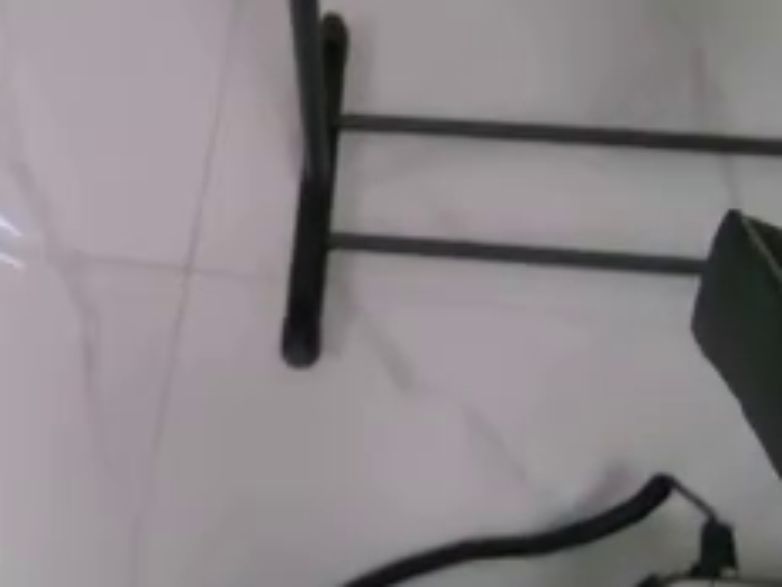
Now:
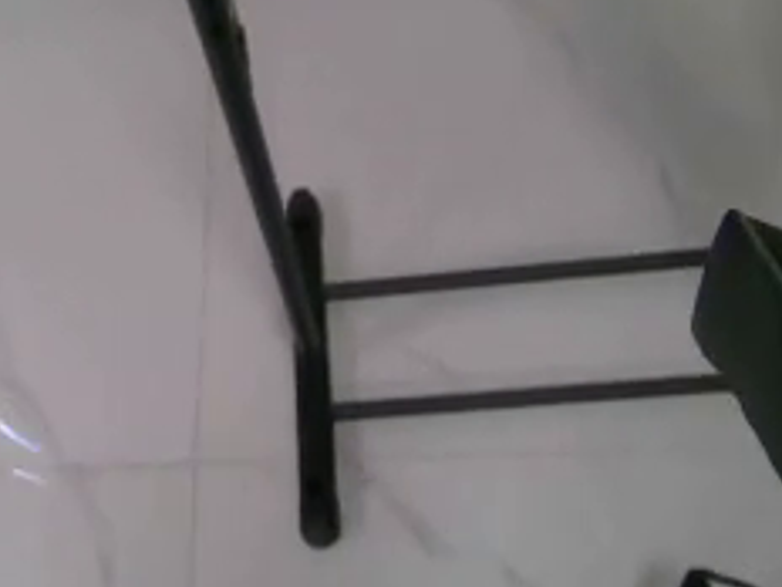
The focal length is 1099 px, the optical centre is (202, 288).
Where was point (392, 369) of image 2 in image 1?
[395, 207]
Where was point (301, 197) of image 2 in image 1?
[332, 21]
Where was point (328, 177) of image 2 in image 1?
[362, 4]
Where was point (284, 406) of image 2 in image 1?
[283, 227]
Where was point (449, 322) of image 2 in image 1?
[458, 169]
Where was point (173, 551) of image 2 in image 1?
[155, 350]
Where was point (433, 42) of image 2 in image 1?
out of view
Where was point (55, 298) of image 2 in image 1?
[70, 86]
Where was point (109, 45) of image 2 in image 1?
out of view
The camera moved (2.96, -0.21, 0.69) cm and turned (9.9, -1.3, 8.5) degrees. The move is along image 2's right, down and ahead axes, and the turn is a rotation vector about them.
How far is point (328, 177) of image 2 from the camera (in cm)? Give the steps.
In image 1: (362, 4)
Lens distortion: small
With the camera's turn undone = (362, 4) rotated by (-9.9, 1.3, -8.5) degrees = (353, 177)
Disparity in x = 353 - 328 = 25 px
Pixels from centre = 353 - 202 = 151 px
Depth = (focal length * move right - pixels from centre * move ahead) / disparity = (1099 * 2.96 - 151 * 0.69) / 25 = (3253.04 - 104.19) / 25 = 3148.85 / 25 = 126.0 cm
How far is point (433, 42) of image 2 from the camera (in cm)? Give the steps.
In image 1: out of view, so can't triangulate
Estimated depth: about 134.0 cm
